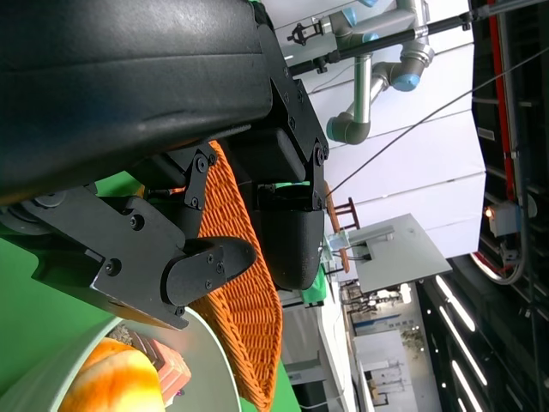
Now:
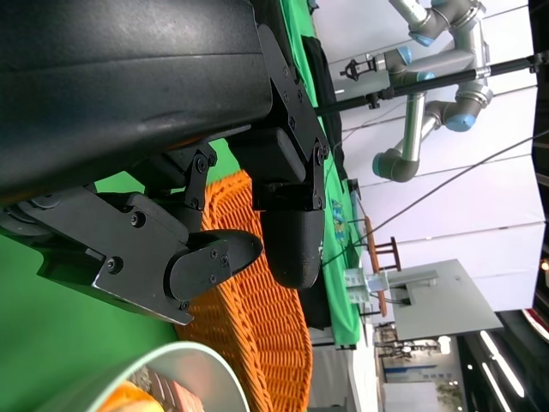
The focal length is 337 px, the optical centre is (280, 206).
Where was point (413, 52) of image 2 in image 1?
[358, 14]
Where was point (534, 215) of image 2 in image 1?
[477, 166]
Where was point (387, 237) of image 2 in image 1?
[345, 198]
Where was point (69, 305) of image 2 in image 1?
[38, 282]
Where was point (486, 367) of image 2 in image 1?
[443, 310]
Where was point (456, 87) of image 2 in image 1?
[400, 47]
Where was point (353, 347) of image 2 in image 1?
[321, 303]
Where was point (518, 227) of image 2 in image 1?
[463, 179]
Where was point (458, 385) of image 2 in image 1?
[419, 329]
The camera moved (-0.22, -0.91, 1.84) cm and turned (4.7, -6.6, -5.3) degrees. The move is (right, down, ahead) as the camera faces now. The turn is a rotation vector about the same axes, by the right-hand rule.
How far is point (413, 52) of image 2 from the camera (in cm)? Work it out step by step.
Match in image 1: (358, 14)
Lens distortion: small
With the camera's turn undone = (358, 14) rotated by (-4.7, 6.6, 5.3) degrees = (412, 53)
Parallax in x = 412 − 413 = -1 px, too small to triangulate
Estimated depth ≈ 152.0 cm
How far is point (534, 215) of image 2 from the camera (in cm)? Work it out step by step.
Match in image 1: (477, 166)
Lens distortion: small
With the camera's turn undone = (477, 166) rotated by (-4.7, 6.6, 5.3) degrees = (534, 213)
Parallax in y = 213 − 215 = -2 px, too small to triangulate
Estimated depth ≈ 176.0 cm
